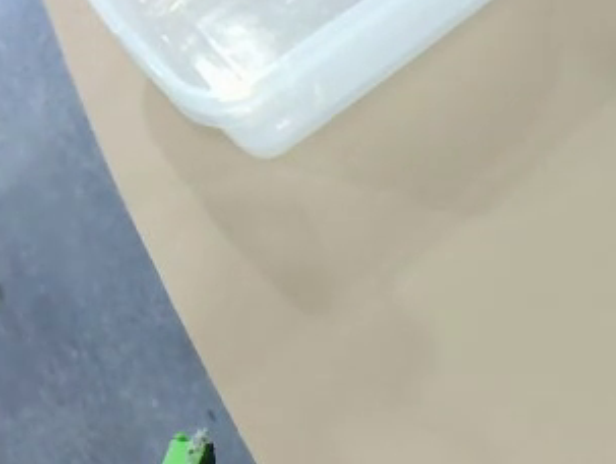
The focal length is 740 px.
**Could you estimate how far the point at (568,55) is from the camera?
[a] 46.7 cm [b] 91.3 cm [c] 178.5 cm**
a

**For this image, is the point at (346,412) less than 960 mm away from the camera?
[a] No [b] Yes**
b

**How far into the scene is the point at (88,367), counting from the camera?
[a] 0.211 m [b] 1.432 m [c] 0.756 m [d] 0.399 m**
b

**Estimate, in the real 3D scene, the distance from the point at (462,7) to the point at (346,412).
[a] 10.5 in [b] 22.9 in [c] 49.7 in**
a

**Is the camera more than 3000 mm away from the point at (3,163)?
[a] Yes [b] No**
b

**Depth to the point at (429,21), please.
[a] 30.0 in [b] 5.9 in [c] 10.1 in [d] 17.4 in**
d

